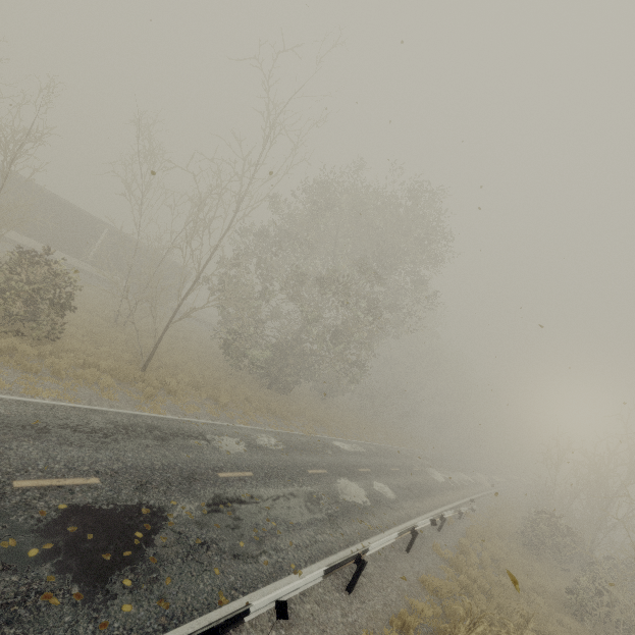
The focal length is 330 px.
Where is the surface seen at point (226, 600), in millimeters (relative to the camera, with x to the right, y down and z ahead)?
(-1738, 5448, 6232)

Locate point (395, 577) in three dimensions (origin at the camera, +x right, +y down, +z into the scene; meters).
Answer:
(2.52, 8.34, 10.39)

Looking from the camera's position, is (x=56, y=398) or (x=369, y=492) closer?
(x=56, y=398)

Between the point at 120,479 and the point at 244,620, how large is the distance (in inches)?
168

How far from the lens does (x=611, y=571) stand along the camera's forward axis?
717 inches

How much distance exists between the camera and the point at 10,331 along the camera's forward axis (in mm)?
11387

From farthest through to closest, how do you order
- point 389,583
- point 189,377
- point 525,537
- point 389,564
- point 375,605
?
point 525,537 > point 189,377 > point 389,564 > point 389,583 > point 375,605

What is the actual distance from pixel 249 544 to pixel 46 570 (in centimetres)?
420

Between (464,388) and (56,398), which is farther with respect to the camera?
(464,388)

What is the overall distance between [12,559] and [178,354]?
57.1ft

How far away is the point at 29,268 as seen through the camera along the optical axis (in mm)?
12480

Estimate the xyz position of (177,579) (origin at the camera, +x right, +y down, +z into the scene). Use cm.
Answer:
(-261, 492, 609)

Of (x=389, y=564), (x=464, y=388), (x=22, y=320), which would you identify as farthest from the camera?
(x=464, y=388)

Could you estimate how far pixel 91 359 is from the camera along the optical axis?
1338 cm

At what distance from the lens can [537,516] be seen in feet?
71.7

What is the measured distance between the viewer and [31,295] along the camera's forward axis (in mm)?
12944

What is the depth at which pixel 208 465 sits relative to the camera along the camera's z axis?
33.8 ft

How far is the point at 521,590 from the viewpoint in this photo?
47.8 feet

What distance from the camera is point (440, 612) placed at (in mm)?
9518

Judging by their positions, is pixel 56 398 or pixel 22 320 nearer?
pixel 56 398

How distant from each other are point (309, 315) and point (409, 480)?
12.8m

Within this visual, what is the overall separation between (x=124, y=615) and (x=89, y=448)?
169 inches
